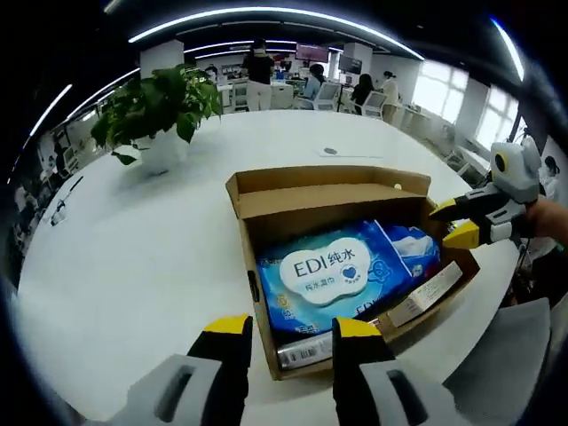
1. From where the camera is, is the potted plant at x=160, y=106 the more distant one compared to the white carton at x=424, y=291?
Yes
2. From the camera, how far is the point at x=311, y=77? Reply in plain English.
Relative to the camera, the point at x=311, y=77 sits at a depth of 1.936 metres.
3. What depth does the camera see the point at x=308, y=346 at? Reply in plain English.
The distance from the camera to the point at x=308, y=346 comes out to 0.157 metres.
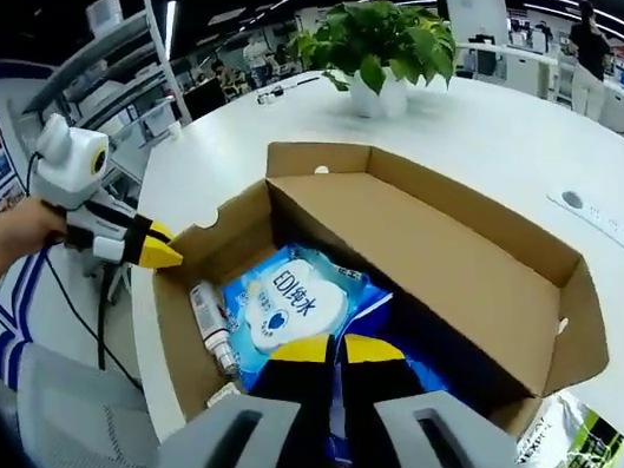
4. From where the camera is, is the shoe box at x=429, y=265 the more distant one compared to the point at x=217, y=364?
No
5. From the camera, how far is the point at x=448, y=60? Reply in plain English.
Relative to the camera, the point at x=448, y=60 sits at a depth of 0.360 metres.
6. What depth does the camera see the point at x=197, y=72 at? Reply in plain English.
The distance from the camera to the point at x=197, y=72 comes out to 4.665 metres.
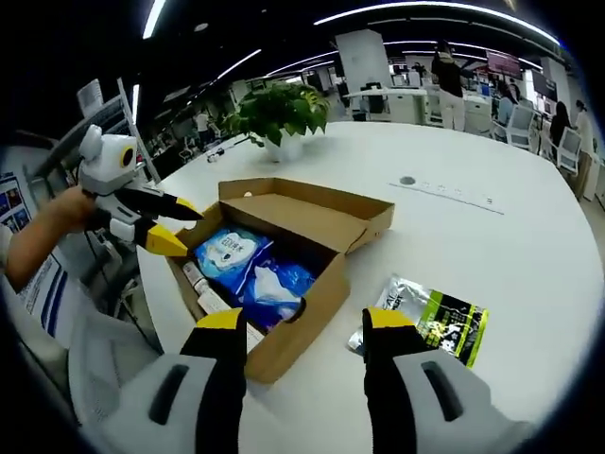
7. From where the camera is, is the point at x=391, y=72 the more distant one compared to the point at x=230, y=73?
No
8. From the camera, how far is the point at x=198, y=141? Reply in plain English.
Relative to the camera, the point at x=198, y=141 sits at a depth of 4.969 metres.
9. What depth does the camera see the point at x=429, y=233 at? Reply in plain English.
The distance from the camera to the point at x=429, y=233 comes out to 0.291 metres.
